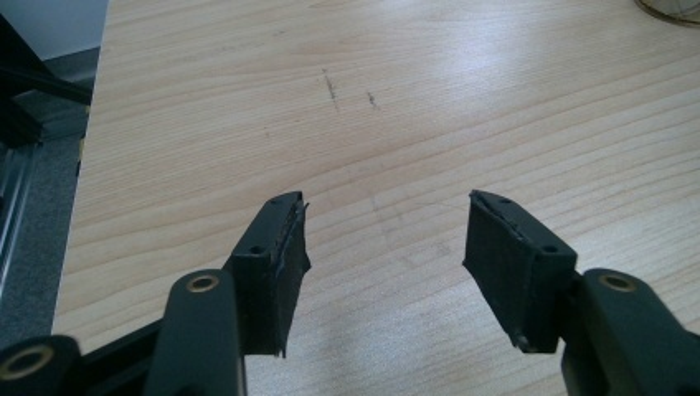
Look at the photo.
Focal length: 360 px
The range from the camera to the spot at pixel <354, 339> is 13.9 centimetres.
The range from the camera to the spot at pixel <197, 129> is 21.3 centimetres.
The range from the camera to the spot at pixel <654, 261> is 14.5 centimetres.
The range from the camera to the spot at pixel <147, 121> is 22.1 centimetres.
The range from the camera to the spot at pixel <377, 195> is 17.5 centimetres.
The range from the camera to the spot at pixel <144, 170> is 19.9 centimetres.
